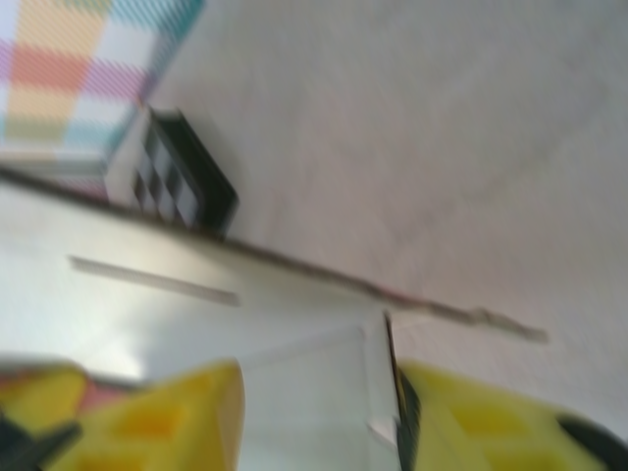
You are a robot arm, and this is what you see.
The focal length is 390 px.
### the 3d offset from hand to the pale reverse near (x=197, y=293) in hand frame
0.030 m left, 0.016 m up and 0.014 m forward.

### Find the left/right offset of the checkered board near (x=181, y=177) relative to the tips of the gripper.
0.157 m left.

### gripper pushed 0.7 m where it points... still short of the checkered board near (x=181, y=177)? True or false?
False.

